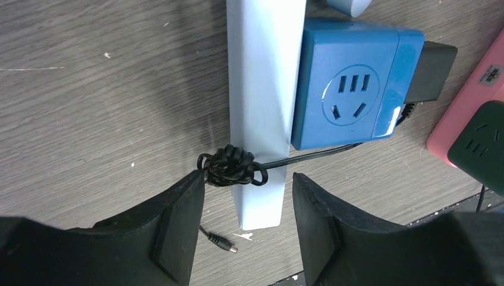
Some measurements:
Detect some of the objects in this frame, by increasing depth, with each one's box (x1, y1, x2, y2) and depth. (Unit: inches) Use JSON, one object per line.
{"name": "white rectangular box", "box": [226, 0, 306, 230], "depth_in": 4.1}
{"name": "blue power socket", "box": [291, 19, 424, 150], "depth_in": 4.8}
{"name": "black bundled cable", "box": [197, 144, 268, 186], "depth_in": 5.0}
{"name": "black power adapter", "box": [405, 41, 458, 104], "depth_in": 5.8}
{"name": "black bundled cable", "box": [396, 104, 417, 126], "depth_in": 7.0}
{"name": "dark green plug adapter", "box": [448, 101, 504, 195], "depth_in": 7.5}
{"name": "pink power strip", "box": [427, 30, 504, 166], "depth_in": 8.0}
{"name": "black bundled cable", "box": [199, 225, 238, 253], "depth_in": 9.2}

